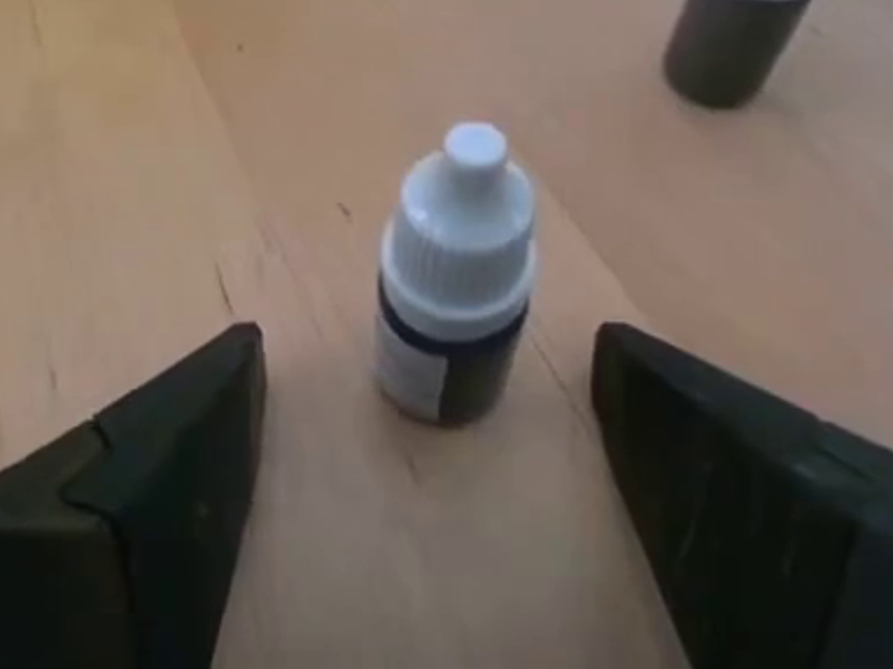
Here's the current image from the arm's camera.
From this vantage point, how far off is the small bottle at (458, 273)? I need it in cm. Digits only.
7.4
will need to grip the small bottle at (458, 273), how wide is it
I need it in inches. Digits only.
0.6
